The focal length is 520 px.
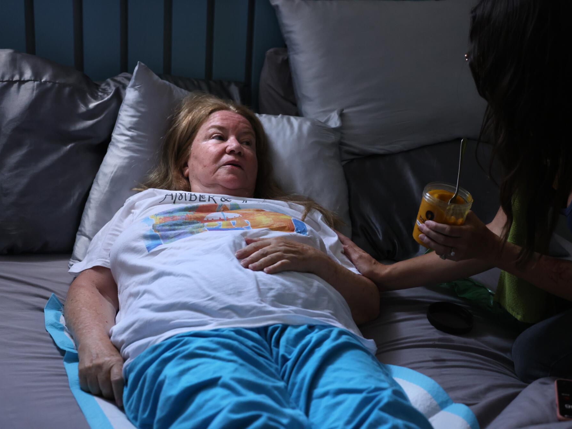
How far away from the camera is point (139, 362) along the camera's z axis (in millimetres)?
1031

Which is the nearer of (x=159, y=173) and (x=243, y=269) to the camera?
(x=243, y=269)

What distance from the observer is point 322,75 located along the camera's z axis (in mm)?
2025

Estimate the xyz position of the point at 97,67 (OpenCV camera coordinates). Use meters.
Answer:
(-0.72, -0.57, 2.00)

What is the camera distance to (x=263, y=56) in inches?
88.1

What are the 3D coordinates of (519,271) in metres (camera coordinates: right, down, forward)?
(0.55, 0.13, 1.21)

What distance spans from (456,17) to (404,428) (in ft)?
6.00

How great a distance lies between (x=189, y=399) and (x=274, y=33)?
1725 millimetres

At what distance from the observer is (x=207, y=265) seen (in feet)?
3.86

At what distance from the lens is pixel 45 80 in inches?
64.9

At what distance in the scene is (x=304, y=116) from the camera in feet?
6.86

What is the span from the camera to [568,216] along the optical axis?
1.22 metres

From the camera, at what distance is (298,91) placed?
2.10 m

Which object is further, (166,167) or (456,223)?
(166,167)

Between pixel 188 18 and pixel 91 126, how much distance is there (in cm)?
66

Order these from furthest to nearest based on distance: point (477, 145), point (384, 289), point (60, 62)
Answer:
point (60, 62) > point (384, 289) > point (477, 145)

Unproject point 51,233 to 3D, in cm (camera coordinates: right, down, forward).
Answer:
(-72, 6, 160)

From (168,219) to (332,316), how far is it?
1.62 ft

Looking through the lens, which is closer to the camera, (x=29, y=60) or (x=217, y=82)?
(x=29, y=60)

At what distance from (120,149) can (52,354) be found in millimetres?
705

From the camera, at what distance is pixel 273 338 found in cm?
110

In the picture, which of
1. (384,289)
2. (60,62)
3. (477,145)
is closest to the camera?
(477,145)

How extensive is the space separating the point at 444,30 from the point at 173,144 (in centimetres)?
124
